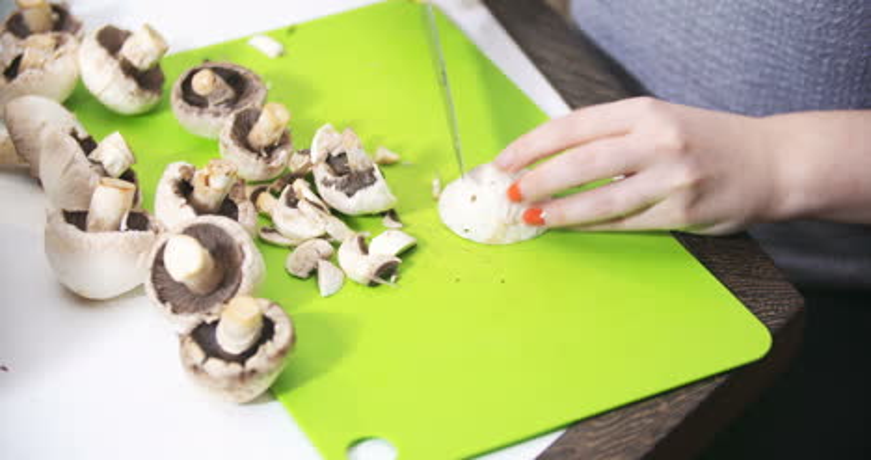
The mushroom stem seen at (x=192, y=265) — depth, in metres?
0.601m
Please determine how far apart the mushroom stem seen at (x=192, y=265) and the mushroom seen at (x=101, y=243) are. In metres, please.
0.061m
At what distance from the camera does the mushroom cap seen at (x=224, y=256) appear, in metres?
0.632m
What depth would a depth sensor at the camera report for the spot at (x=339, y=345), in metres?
0.636m
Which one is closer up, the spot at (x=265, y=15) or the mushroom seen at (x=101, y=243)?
The mushroom seen at (x=101, y=243)
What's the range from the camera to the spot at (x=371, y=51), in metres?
0.826m
